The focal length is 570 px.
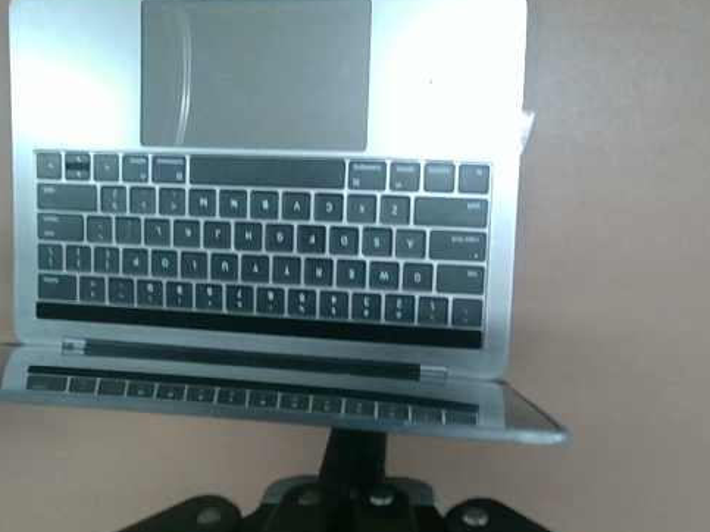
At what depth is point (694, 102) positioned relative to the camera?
284 mm

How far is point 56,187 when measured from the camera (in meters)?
0.35

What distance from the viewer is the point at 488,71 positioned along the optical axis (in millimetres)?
295

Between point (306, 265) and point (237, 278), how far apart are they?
0.139 feet

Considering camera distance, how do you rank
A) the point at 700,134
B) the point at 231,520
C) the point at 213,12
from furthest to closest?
the point at 213,12, the point at 700,134, the point at 231,520

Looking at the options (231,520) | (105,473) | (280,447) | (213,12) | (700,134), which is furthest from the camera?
(105,473)

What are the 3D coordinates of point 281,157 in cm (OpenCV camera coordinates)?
(-4.1, -6.1, 32.5)

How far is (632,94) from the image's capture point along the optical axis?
29.0 cm

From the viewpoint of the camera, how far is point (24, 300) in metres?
0.37

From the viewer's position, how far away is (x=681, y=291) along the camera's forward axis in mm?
295

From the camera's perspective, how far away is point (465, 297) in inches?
12.23

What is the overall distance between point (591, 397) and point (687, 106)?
166mm

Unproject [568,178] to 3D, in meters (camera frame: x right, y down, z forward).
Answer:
(0.116, -0.048, 0.301)

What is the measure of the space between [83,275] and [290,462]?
0.554 ft

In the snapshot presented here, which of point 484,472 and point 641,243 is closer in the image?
point 641,243

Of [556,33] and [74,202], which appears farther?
[74,202]

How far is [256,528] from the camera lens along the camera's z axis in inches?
4.72

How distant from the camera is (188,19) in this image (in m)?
0.33

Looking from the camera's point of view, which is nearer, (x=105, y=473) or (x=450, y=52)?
(x=450, y=52)

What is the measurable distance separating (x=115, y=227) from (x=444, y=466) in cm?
24.1

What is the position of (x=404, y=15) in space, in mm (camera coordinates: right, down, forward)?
(27, -135, 301)

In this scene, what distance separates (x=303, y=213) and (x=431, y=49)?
11.4 cm

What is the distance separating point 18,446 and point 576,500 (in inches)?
13.79
